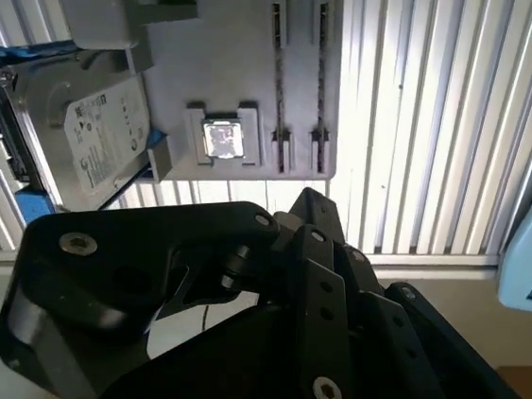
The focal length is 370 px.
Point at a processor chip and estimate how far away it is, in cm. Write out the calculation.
Location: (223, 142)
Edges: (204, 139), (242, 139)
Apparent size = 242 - 204 = 38 px
Physical size ≈ 3.5 cm
Depth = focal length · physical size / apparent size = 370 · 3.5 / 38 = 34.1 cm
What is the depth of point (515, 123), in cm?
34.6
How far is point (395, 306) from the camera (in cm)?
9.8
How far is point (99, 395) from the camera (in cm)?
6.0
